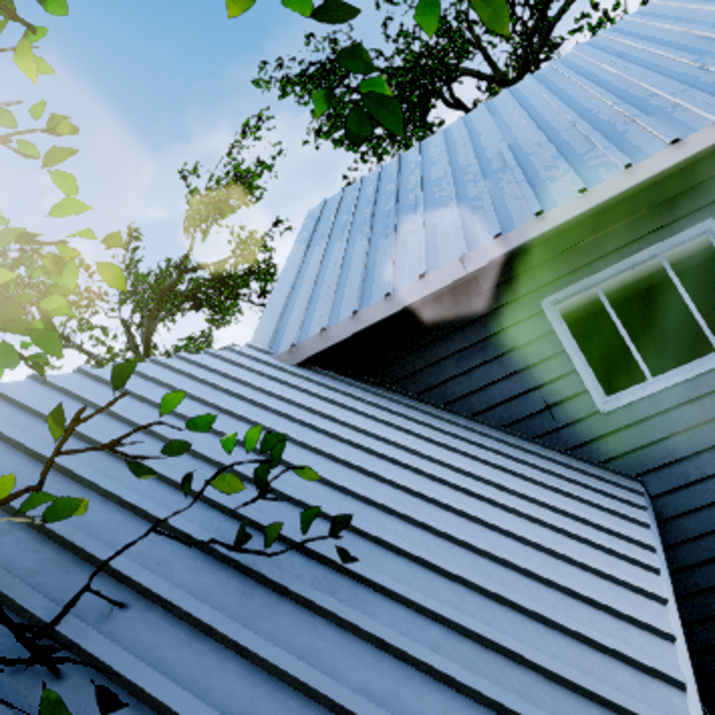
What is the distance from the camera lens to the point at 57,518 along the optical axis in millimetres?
2923

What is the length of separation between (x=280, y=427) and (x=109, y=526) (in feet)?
7.39

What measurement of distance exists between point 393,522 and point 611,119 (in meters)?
6.02

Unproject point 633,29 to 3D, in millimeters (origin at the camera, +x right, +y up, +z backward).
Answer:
(4725, 5652, -10510)

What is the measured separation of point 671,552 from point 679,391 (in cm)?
170

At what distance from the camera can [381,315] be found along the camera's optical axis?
25.4 ft

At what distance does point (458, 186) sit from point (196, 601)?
754 centimetres

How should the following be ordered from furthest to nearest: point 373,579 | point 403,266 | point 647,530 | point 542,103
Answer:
point 542,103 → point 403,266 → point 647,530 → point 373,579

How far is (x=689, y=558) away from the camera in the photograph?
748 cm

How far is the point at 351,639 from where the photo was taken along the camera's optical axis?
3318mm

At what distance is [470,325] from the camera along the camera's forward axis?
800cm

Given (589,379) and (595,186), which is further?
(589,379)

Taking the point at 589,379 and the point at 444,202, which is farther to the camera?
the point at 444,202

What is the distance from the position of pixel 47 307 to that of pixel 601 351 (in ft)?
19.6

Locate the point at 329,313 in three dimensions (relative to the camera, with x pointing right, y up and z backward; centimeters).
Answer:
(-38, 63, -830)

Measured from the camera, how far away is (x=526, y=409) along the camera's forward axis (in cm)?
788

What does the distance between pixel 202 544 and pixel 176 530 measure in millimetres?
177

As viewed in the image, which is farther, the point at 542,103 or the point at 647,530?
the point at 542,103

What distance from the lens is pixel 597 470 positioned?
24.8 ft

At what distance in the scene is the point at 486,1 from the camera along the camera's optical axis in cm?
179

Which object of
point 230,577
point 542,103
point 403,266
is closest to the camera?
point 230,577

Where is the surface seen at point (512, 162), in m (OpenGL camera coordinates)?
(2.12, 2.72, -8.65)

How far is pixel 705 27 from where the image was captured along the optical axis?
27.6 ft
